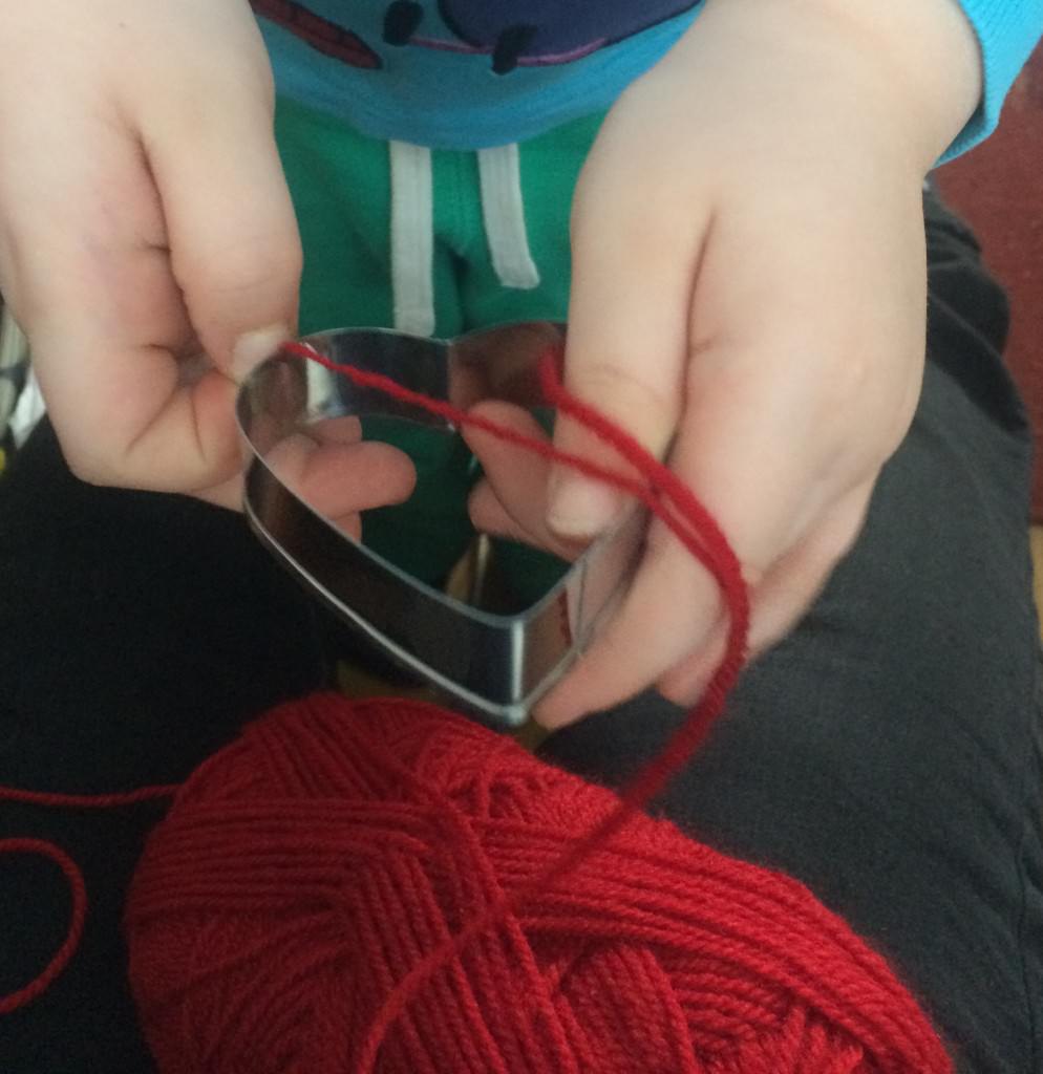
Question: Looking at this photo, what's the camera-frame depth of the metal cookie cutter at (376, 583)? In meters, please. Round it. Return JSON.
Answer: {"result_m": 0.22}

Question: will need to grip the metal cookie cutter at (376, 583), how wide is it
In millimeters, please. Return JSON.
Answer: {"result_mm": 62}

